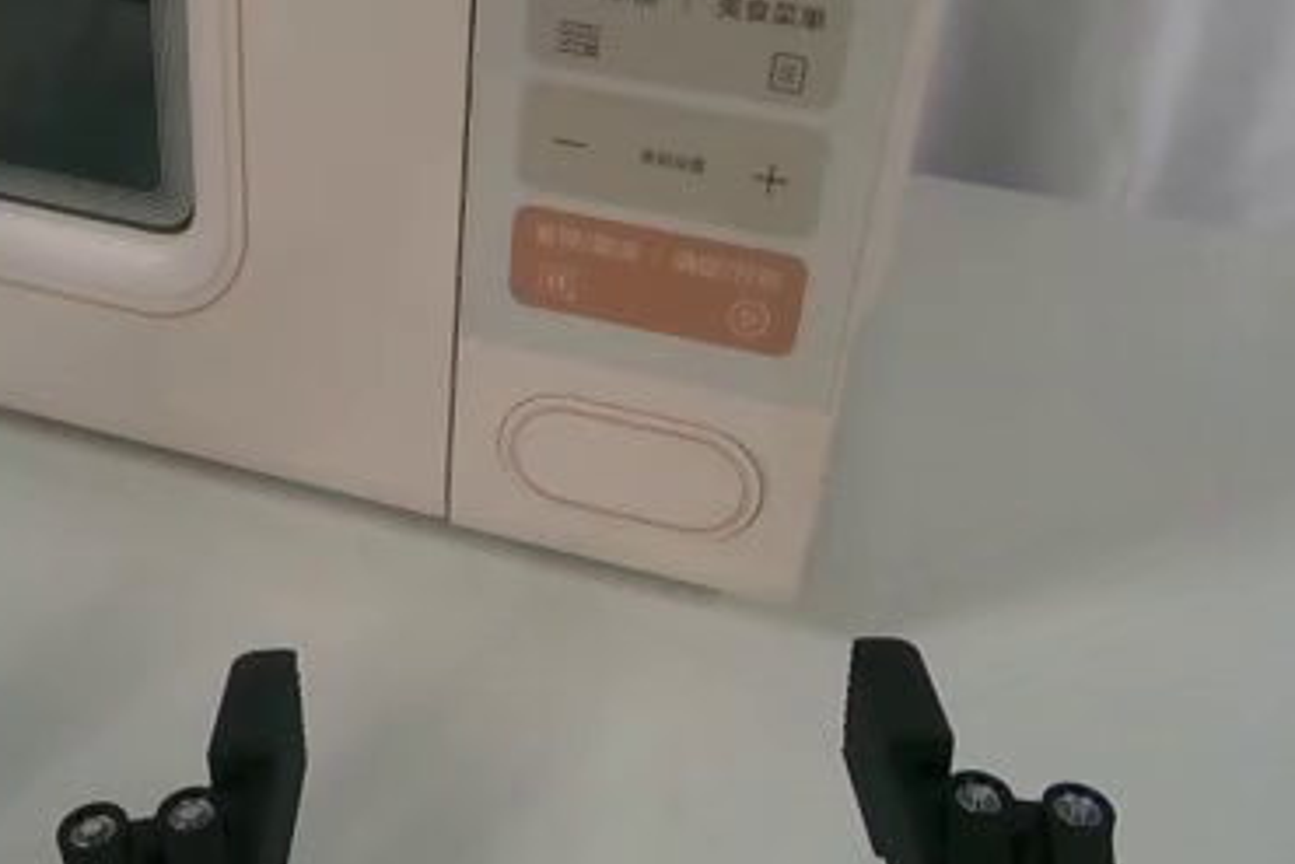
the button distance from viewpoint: 29.9 centimeters.
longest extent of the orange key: 5.9 centimeters.
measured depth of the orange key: 27.6 centimeters.
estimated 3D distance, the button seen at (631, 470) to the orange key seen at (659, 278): 4.9 centimeters.
